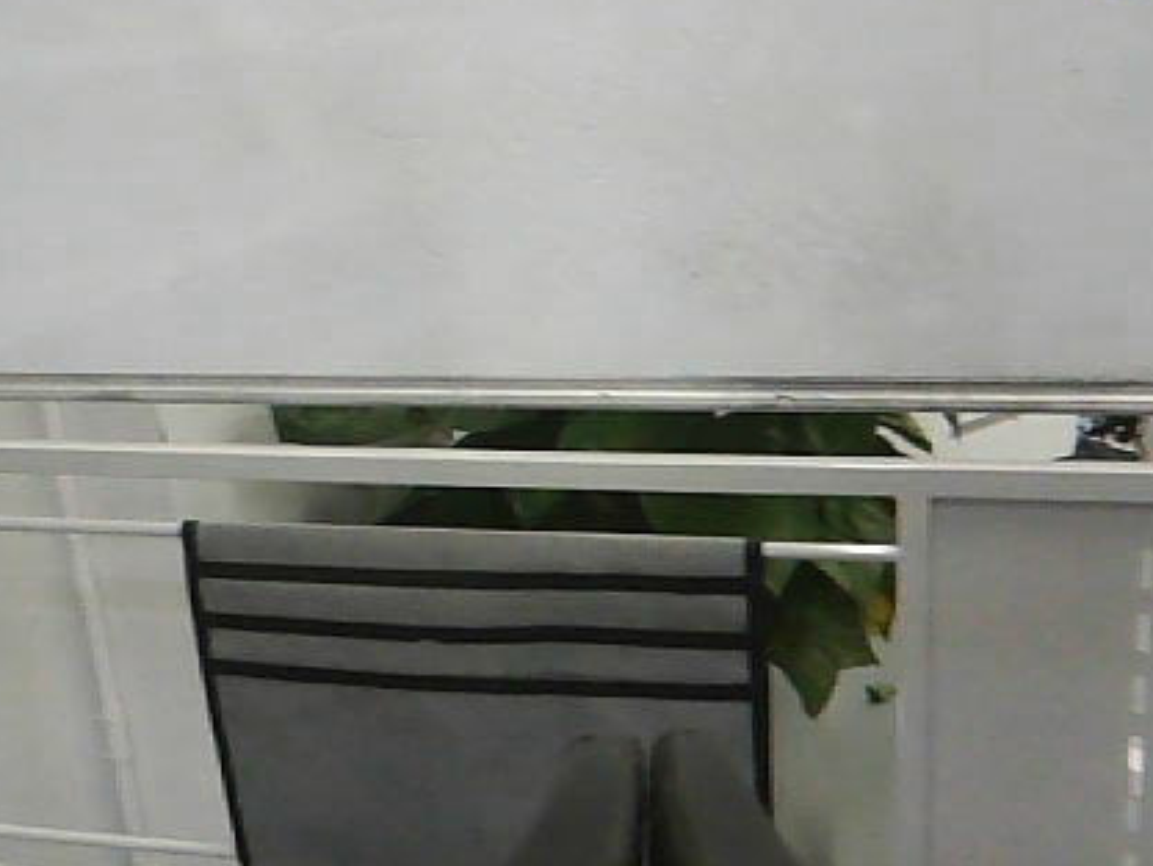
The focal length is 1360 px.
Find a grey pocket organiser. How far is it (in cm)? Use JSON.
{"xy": [476, 701], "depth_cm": 94.1}
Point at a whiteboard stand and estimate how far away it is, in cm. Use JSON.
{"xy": [587, 123], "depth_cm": 80.0}
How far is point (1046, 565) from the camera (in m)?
0.817
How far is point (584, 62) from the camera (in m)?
0.782
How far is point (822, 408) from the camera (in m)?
0.832
